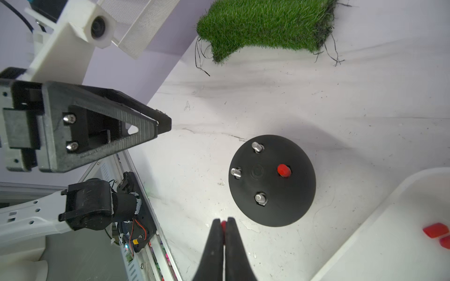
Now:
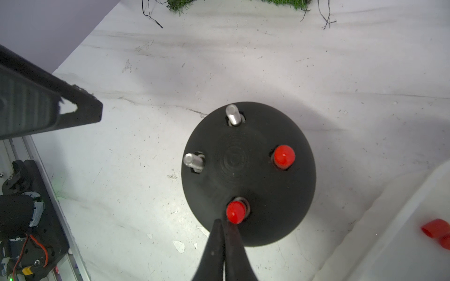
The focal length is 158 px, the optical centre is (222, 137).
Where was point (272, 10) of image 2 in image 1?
[292, 55]
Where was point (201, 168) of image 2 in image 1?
[240, 176]
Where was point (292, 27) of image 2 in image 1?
[308, 67]
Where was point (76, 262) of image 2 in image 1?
[161, 240]
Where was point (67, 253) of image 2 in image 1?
[155, 234]
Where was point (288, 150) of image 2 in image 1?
[284, 167]
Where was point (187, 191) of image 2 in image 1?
[232, 190]
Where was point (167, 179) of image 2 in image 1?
[217, 185]
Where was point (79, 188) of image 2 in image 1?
[161, 191]
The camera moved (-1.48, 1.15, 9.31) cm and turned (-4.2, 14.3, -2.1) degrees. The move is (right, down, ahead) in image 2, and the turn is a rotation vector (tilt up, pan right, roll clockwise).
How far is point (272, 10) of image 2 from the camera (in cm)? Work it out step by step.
Match in image 1: (292, 55)
Lens distortion: small, but non-square pixels can throw off triangulation
Estimated depth ≈ 27.1 cm
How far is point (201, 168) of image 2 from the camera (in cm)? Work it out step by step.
Match in image 1: (240, 176)
Lens distortion: small
With the camera's turn undone = (240, 176) rotated by (4.2, -14.3, 2.1) degrees = (199, 164)
Shift in y = 164 - 168 = -4 px, too small to triangulate
Estimated depth ≈ 10.8 cm
